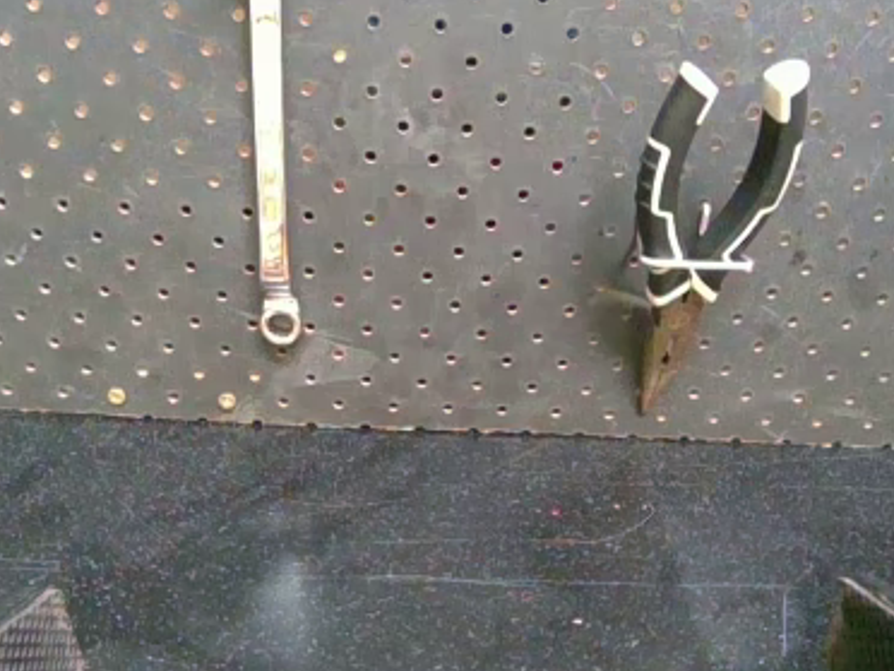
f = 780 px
sideways offset of the wrench at <267, 126> from fingertips = 3.3 inches to the left
the wrench at <267, 126> forward separation from the gripper tips along the approach axis = 9.8 inches
hand-cam up/down offset from the tool axis to the wrench at <267, 126> = 0.5 inches up
